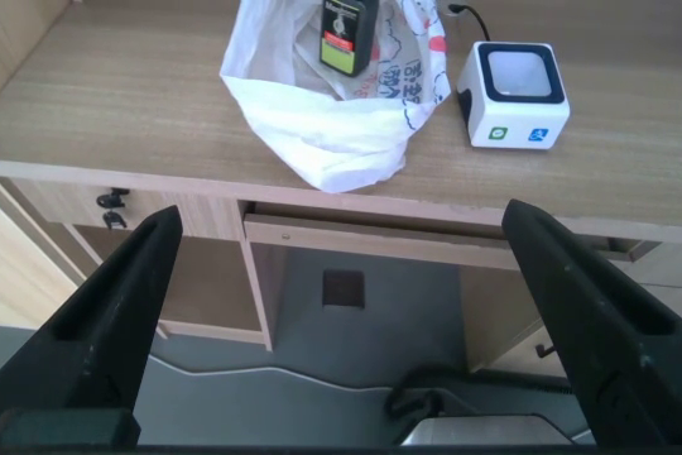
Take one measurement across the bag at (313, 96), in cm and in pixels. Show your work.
Actual span ≈ 22.7 cm
Edge pixels: (234, 96), (446, 96)
Span in pixels = 446 - 234 = 212 px
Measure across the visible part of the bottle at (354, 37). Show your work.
Actual span ≈ 6.5 cm
Edge pixels: (322, 34), (373, 39)
Span in pixels = √((373 - 322)² + (39 - 34)²) = 51 px
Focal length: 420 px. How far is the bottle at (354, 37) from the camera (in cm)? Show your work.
Distance from the camera = focal length × actual span / span in pixels = 420 × 6.5 / 51 = 53.5 cm
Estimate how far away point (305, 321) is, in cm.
111.8
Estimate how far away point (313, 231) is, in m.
0.544
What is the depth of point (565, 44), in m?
0.605
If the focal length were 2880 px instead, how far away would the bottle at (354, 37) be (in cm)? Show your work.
Distance from the camera = focal length × actual span / span in pixels = 2880 × 6.5 / 51 = 367.1 cm
